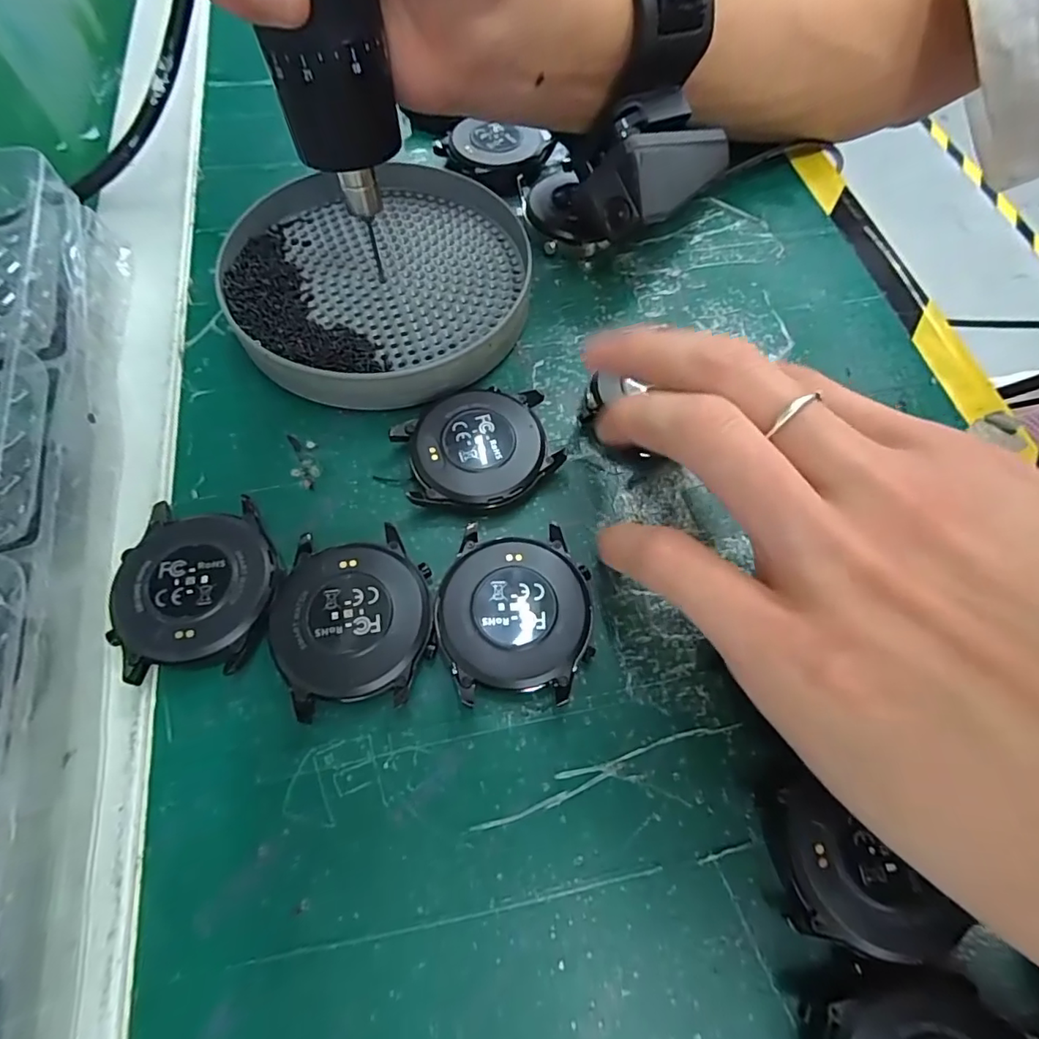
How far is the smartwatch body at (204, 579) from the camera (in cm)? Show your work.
Opposite edges: (165, 502), (165, 666)
Real size ≈ 4.8 cm
Apparent size = 666 − 502 = 164 px
Focal length ≈ 540 px
Distance from the camera = focal length × real size ÷ apparent size = 540 × 4.8 ÷ 164 = 15.8 cm
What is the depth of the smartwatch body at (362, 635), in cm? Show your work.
Opposite edges: (306, 533), (306, 723)
Real size ≈ 5.5 cm
Apparent size = 723 − 533 = 190 px
Distance from the camera = focal length × real size ÷ apparent size = 540 × 5.5 ÷ 190 = 15.6 cm
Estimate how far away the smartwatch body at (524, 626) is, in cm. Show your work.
Opposite edges: (470, 524), (470, 707)
Real size ≈ 5.4 cm
Apparent size = 707 − 524 = 183 px
Distance from the camera = focal length × real size ÷ apparent size = 540 × 5.4 ÷ 183 = 15.9 cm
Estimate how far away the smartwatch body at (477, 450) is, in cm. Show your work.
Opposite edges: (415, 505), (564, 450)
Real size ≈ 5.3 cm
Apparent size = √((564 − 415)² + (505 − 450)²) = 159 px
Distance from the camera = focal length × real size ÷ apparent size = 540 × 5.3 ÷ 159 = 18.0 cm
